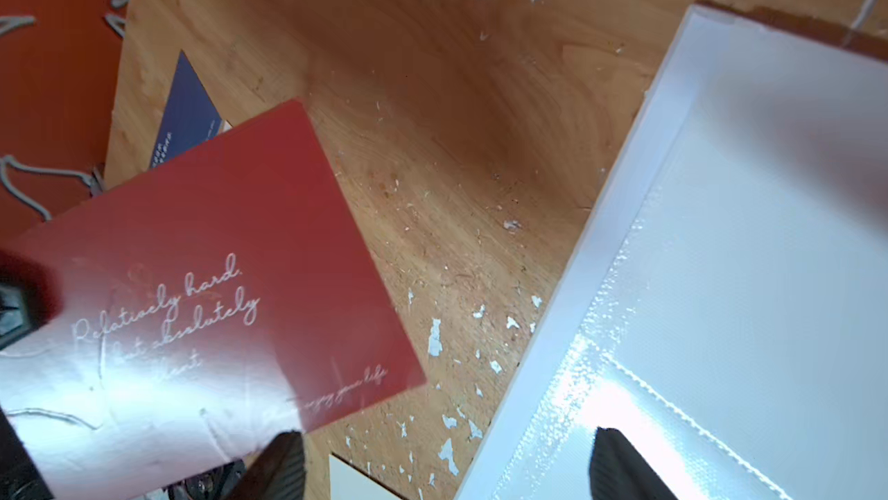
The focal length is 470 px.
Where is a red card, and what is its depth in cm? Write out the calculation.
Pixel: (220, 332)
Edges: (0, 404), (361, 239)
Size in pixels = √((361 - 0)² + (404 - 239)²) = 397 px
Real size ≈ 13.5 cm
Depth = focal length × real size / size in pixels = 470 × 13.5 / 397 = 16.0 cm
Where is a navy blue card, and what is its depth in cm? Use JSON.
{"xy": [193, 121], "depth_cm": 40.6}
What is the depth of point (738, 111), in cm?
14.8
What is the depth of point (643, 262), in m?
0.168
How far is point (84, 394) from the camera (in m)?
0.155
